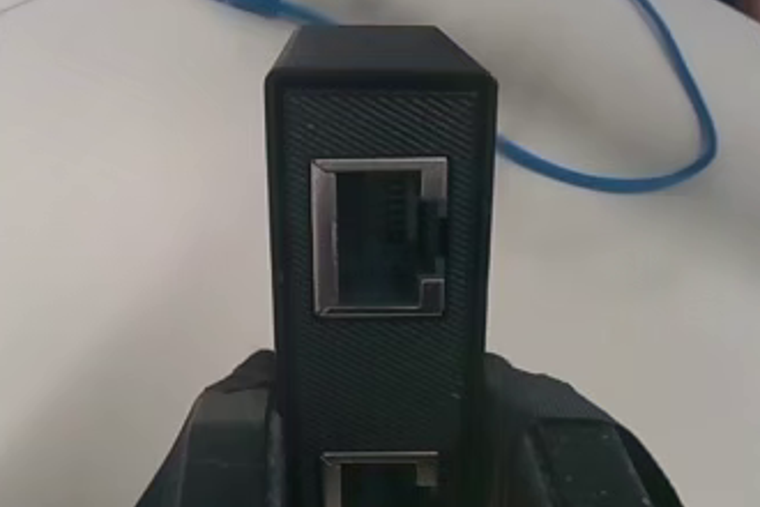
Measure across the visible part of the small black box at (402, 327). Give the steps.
Physical span ≈ 1.9 cm
Endpoints: (275, 327), (484, 327)
Span in the image = 484 − 275 = 209 px
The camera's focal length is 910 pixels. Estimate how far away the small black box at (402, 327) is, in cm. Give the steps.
Depth = focal length × physical span / span in the image = 910 × 1.9 / 209 = 8.3 cm
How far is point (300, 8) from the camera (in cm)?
37.5
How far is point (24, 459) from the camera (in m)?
0.20
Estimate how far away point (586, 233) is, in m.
0.33
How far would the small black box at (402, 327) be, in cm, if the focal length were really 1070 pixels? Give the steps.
Depth = focal length × physical span / span in the image = 1070 × 1.9 / 209 = 9.7 cm
